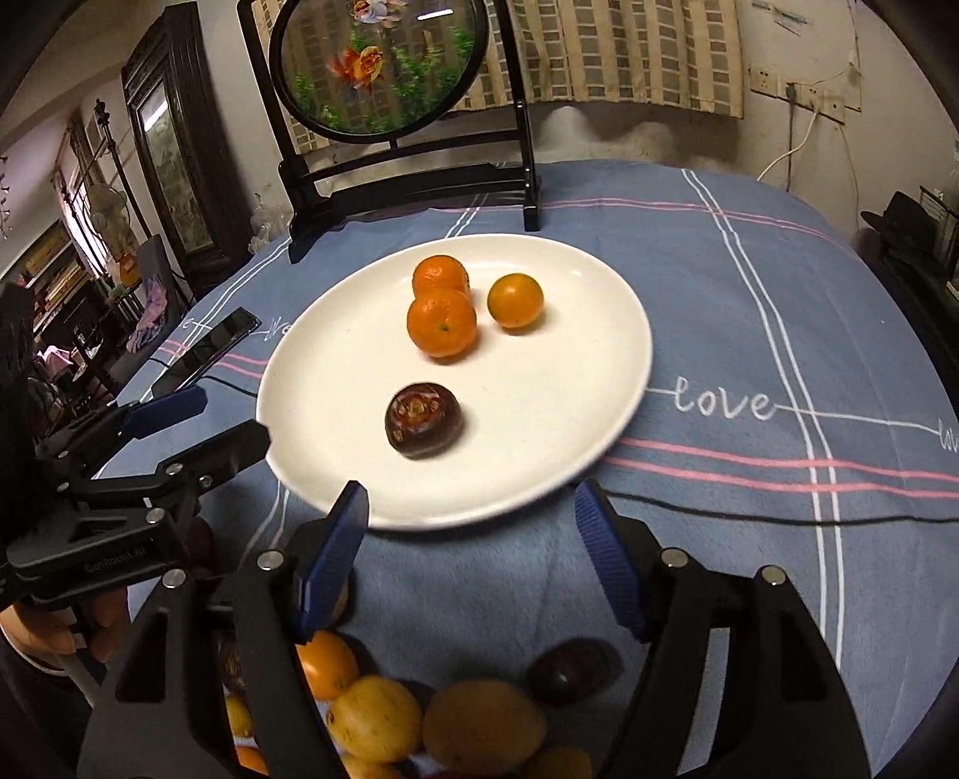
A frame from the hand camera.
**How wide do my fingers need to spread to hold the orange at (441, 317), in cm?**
roughly 4.4cm

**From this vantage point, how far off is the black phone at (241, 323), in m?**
roughly 0.353m

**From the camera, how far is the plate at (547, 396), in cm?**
roughly 20.9cm

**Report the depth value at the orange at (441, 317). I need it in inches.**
roughly 8.8in

